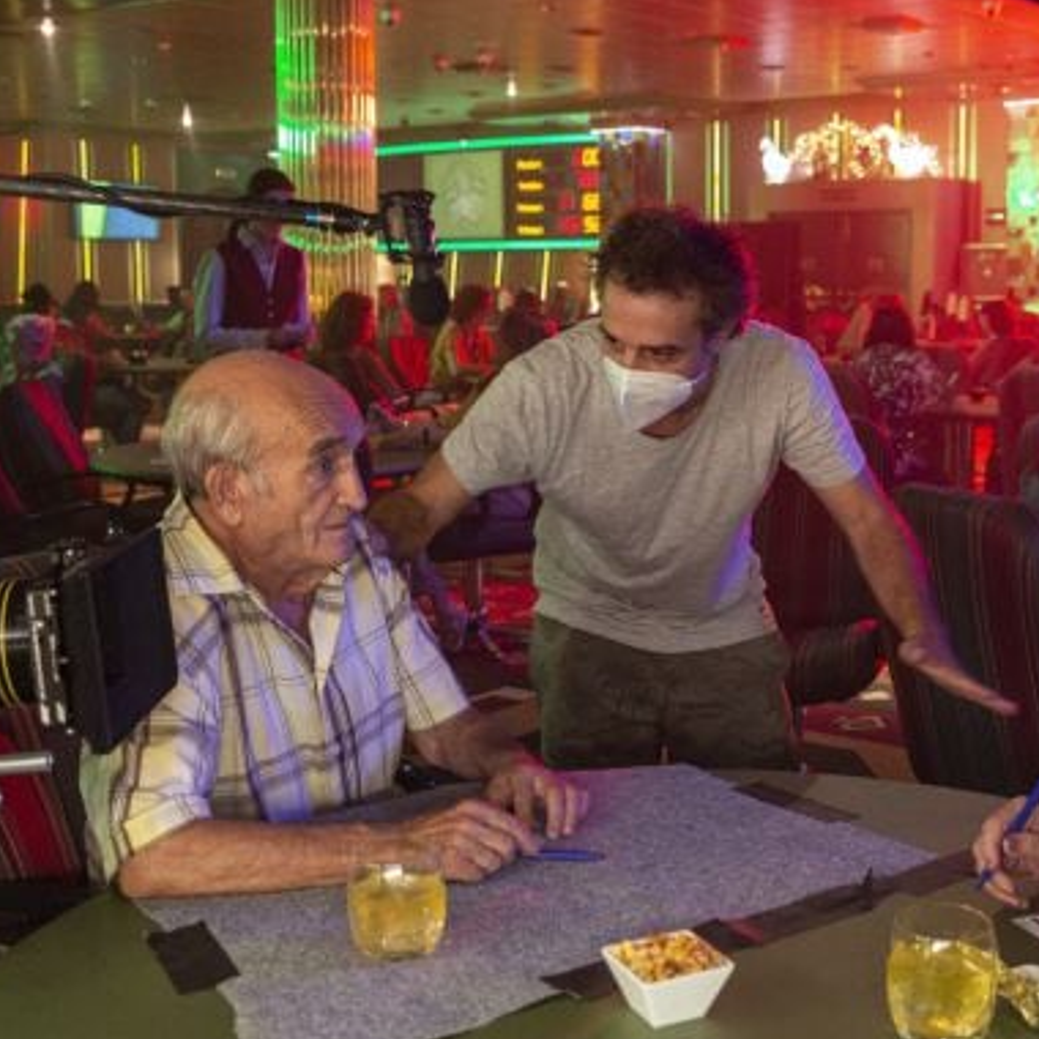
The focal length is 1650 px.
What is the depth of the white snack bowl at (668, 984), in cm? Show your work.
Edge pixels: (604, 964), (734, 964)
Real size across the view ≈ 11.0 cm
Size in pixels = 734 − 604 = 130 px
Depth = focal length × real size / size in pixels = 1650 × 11.0 / 130 = 139.6 cm
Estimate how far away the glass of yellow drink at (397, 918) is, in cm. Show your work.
Edge pixels: (347, 912), (447, 912)
Real size across the view ≈ 9.3 cm
Size in pixels = 447 − 347 = 100 px
Depth = focal length × real size / size in pixels = 1650 × 9.3 / 100 = 153.5 cm
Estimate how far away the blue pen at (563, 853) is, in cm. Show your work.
Edge pixels: (531, 854), (603, 856)
Real size across the view ≈ 7.9 cm
Size in pixels = √((603 − 531)² + (856 − 854)²) = 72 px
Depth = focal length × real size / size in pixels = 1650 × 7.9 / 72 = 181.0 cm
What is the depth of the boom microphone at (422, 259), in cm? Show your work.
Edge pixels: (402, 189), (426, 328)
Real size across the view ≈ 15.2 cm
Size in pixels = √((426 − 402)² + (328 − 189)²) = 141 px
Depth = focal length × real size / size in pixels = 1650 × 15.2 / 141 = 177.9 cm
